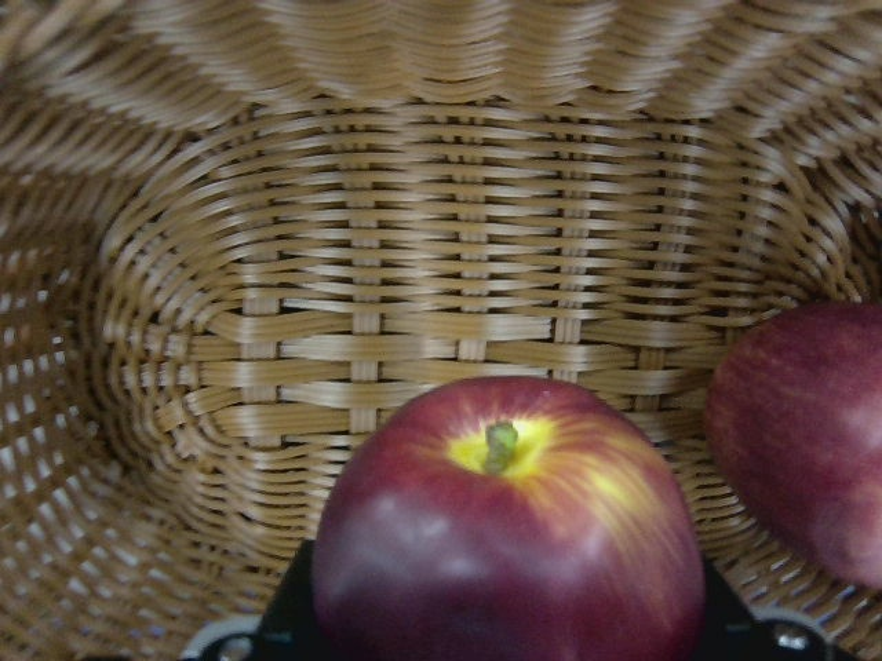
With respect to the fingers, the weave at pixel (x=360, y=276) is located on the left.
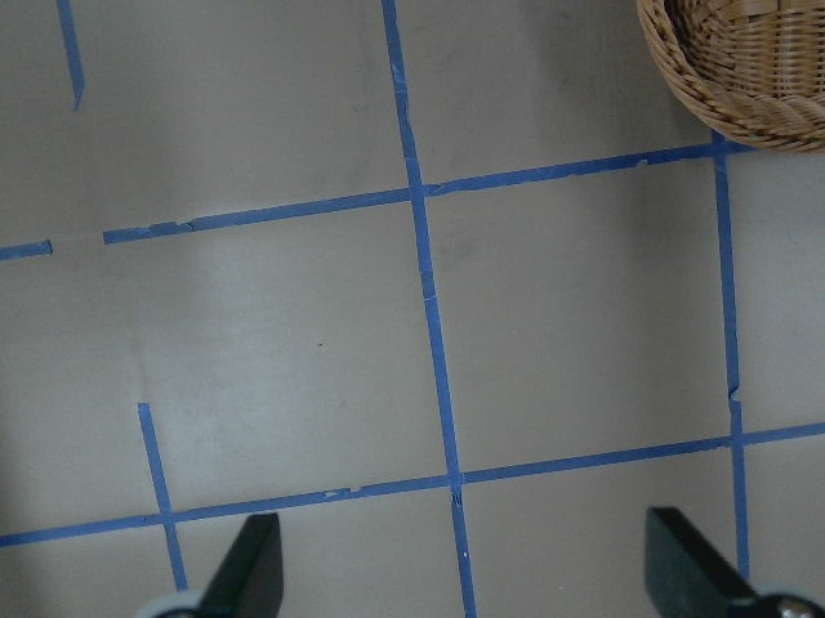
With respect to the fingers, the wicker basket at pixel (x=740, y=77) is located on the right.
